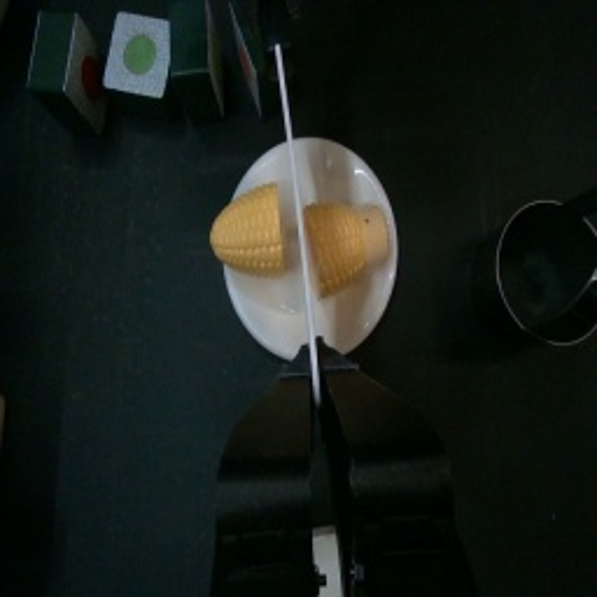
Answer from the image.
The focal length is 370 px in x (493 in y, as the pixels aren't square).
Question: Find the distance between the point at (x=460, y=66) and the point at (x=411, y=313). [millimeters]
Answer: 126 millimeters.

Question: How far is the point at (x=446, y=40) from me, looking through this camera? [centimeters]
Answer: 23.5 centimeters.

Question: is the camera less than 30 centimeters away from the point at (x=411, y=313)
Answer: Yes.

